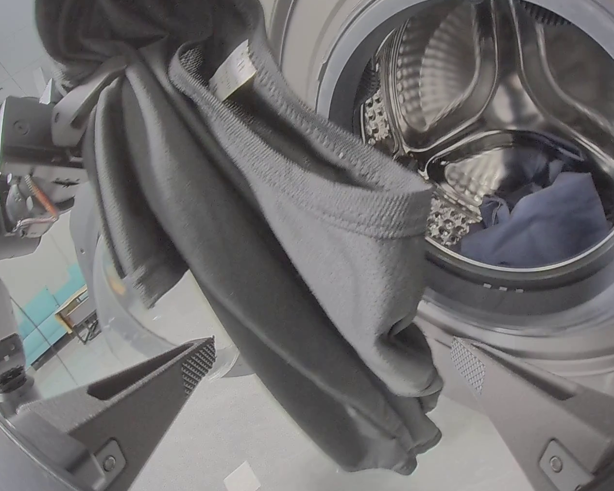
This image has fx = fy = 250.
Question: Along the viewing direction, how far away is the spot at pixel <131, 325>?
Answer: 418 mm

Question: Along the viewing direction, how far away is the spot at pixel <419, 85>?
Answer: 401 mm

Question: Along the viewing direction, how far away is the spot at pixel <393, 84>?
Answer: 434 mm

Question: Along the viewing direction, how far away is the spot at pixel <328, 93>?
Answer: 201 mm

Question: Along the viewing direction, how far away is the spot at pixel <484, 115>?
Answer: 322 mm

Question: Along the viewing direction, how far away is the spot at pixel <445, 304>?
Answer: 271 mm

Question: Is the separation between the spot at pixel <522, 92> and the camera under 610 mm?
Answer: yes

